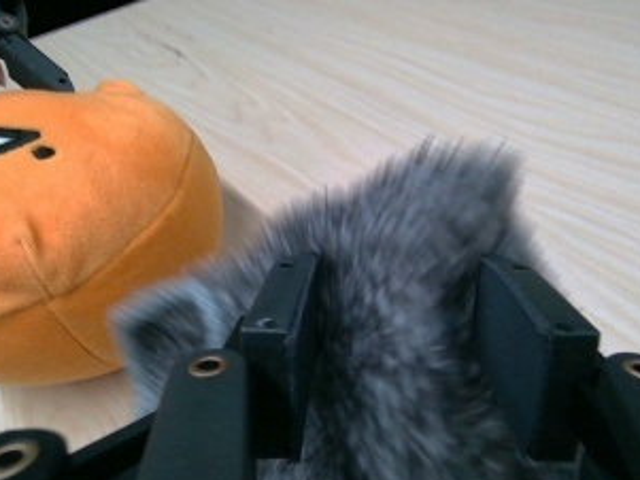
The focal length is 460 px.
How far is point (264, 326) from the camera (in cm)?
7.3
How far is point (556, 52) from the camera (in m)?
0.340
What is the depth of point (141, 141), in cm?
15.6
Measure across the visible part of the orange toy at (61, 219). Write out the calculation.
True span ≈ 10.1 cm
Edge pixels: (61, 94), (61, 381)
Span in the image = 381 - 94 = 287 px
